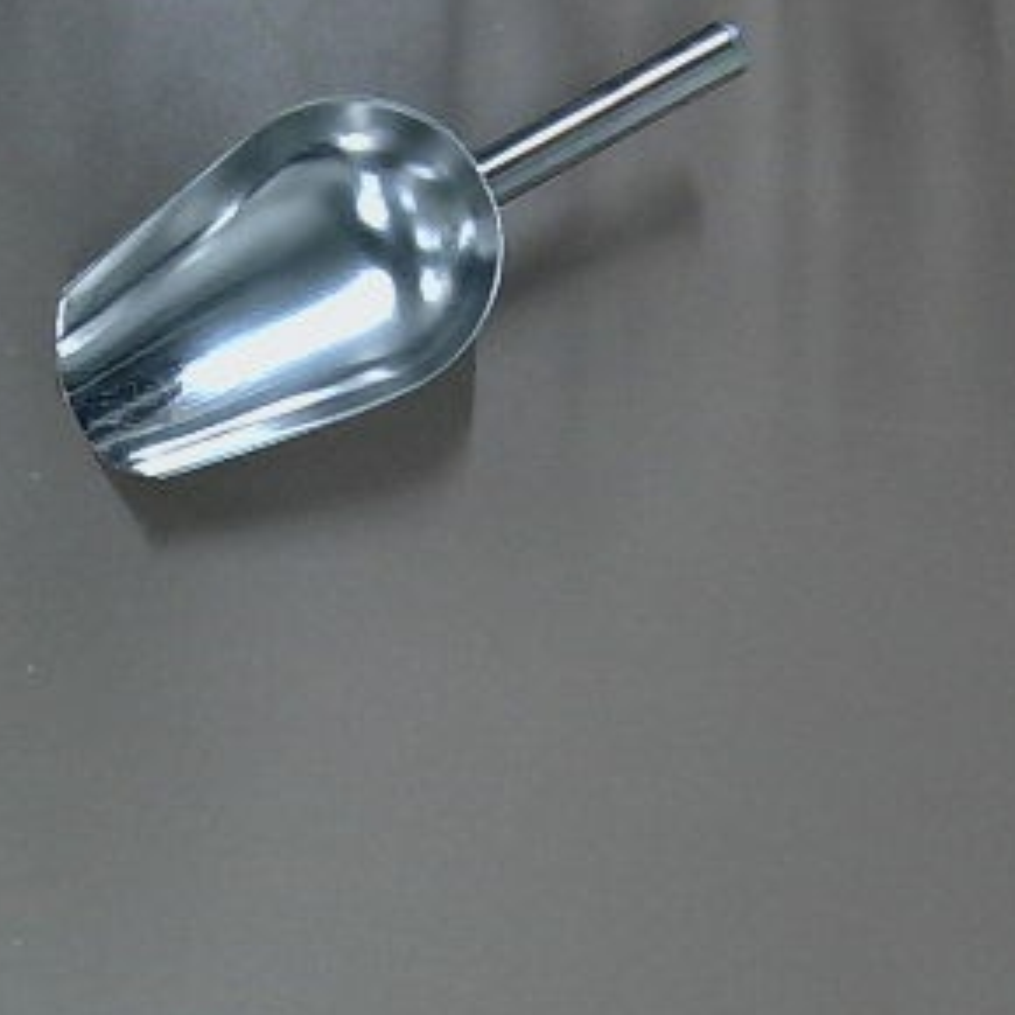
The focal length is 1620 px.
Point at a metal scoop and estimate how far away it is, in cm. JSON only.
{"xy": [288, 281], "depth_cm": 51.5}
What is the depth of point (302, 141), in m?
0.511
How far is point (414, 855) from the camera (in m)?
0.523
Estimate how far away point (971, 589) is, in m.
0.551
